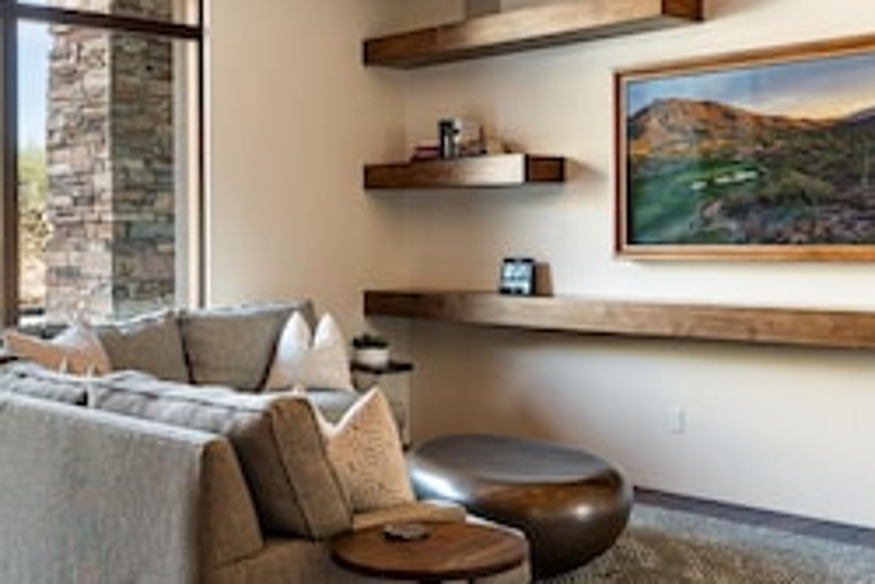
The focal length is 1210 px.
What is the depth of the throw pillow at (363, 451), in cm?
303.9
